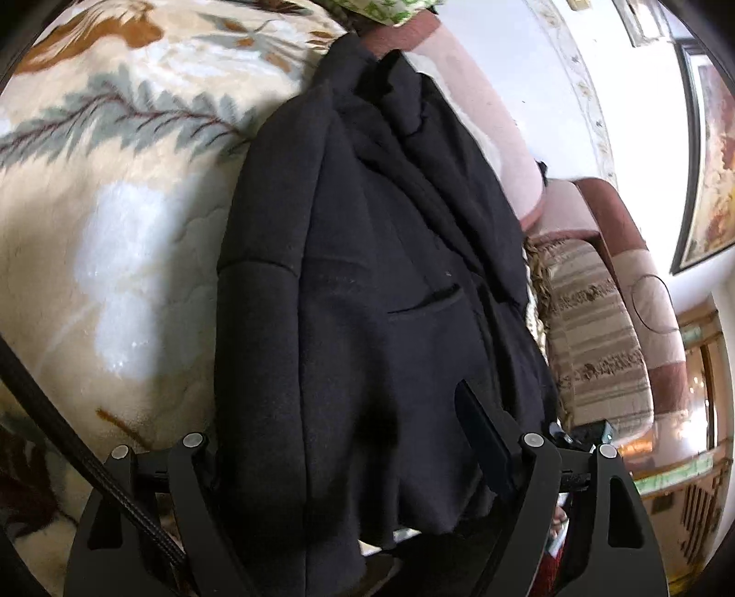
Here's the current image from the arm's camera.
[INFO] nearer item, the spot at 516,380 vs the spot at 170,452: The spot at 170,452.
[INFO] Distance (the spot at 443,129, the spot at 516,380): 27.2 centimetres.
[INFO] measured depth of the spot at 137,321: 7.9 centimetres.
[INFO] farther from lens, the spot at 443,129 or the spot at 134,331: The spot at 443,129.
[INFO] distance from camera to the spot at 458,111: 43.3 centimetres.
